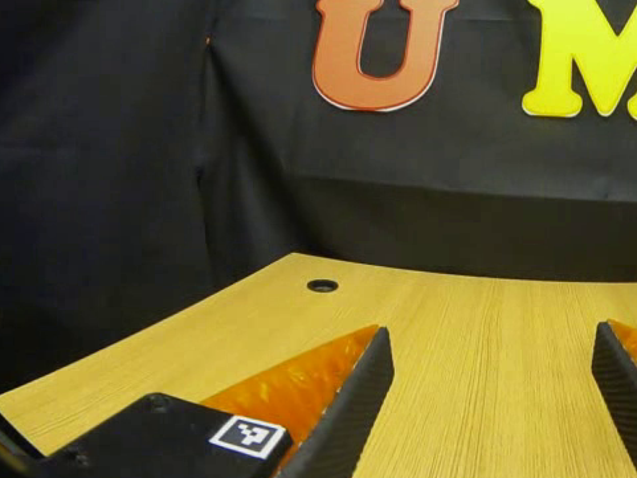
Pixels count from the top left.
Tell me: the wooden table at 476,425 or the point at 476,281, which is nearer the camera?
Answer: the wooden table at 476,425
Of the point at 213,260 and the point at 183,367, is the latter farther from the camera?
Answer: no
Say the depth of the point at 522,433.
Answer: 32.0 cm
Looking at this photo, what's the depth of the point at 480,126?
Answer: 67.9 cm
How far is the point at 529,47 from me, looking through this camera?
Answer: 60.6 cm
For the log: distance between the point at 542,359 and the wooden table at 476,425?
Answer: 15.6 cm
Guess how far the point at 542,359 is from the lens.
Answer: 43.7 cm
need distance the point at 522,433 to the point at 213,260
Answer: 79.5 cm
